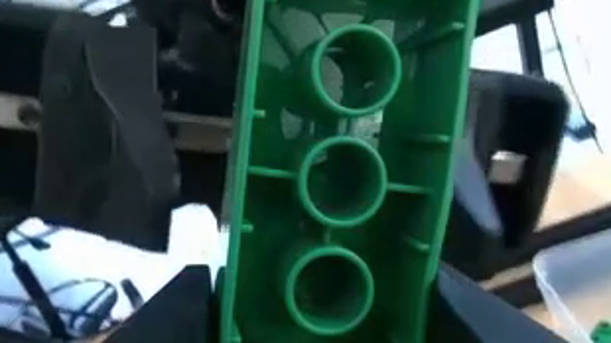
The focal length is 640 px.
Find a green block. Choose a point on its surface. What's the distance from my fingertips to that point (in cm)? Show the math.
Where the fingertips would meet: at (306, 288), depth ≈ 10.9 cm
Green block: at (361, 18), depth ≈ 10.4 cm
Ahead = object depth - fingertip depth = 10.4 - 10.9 = -0.5 cm
Right of the fingertips ≈ 0.9 cm
Down from the fingertips ≈ -4.5 cm
Total distance = √(ahead² + right² + down²) = √((-0.5)² + 0.9² + (-4.5)²) = 4.6 cm
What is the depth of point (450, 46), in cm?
10.0
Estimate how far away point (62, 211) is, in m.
0.172
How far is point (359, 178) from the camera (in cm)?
10.0
